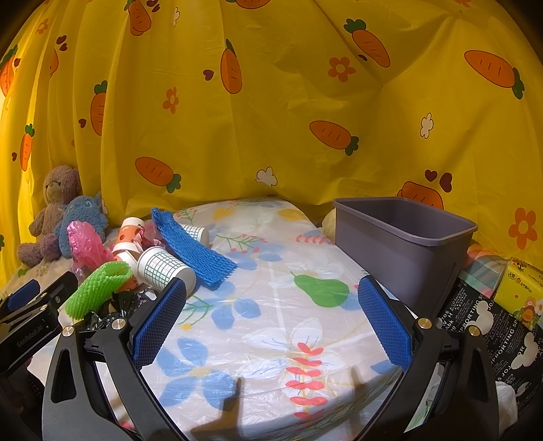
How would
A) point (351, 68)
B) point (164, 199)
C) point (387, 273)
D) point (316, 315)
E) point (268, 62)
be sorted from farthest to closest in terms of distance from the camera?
point (164, 199)
point (268, 62)
point (351, 68)
point (387, 273)
point (316, 315)

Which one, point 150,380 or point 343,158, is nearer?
point 150,380

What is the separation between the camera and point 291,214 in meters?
0.514

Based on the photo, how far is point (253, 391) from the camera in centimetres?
14.7

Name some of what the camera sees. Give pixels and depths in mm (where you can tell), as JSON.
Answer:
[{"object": "grey bin", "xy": [407, 244], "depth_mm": 215}, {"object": "black printed bag", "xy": [502, 312]}]

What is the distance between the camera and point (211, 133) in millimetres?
492

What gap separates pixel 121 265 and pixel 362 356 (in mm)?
298

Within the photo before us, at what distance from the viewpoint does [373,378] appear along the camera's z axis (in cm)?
13.9

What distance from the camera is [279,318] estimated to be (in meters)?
0.235

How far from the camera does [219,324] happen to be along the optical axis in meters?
0.231

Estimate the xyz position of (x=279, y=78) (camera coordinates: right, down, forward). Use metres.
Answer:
(0.028, -0.440, 0.531)

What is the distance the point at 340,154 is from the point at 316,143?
0.085 meters

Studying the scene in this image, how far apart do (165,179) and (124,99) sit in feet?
0.989

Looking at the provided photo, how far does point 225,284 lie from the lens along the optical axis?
30.6cm

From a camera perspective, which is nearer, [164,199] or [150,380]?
[150,380]

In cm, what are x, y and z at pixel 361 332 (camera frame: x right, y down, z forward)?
(10.2, 12.4, 19.6)

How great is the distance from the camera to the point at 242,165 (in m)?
0.532

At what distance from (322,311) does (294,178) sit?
439 mm
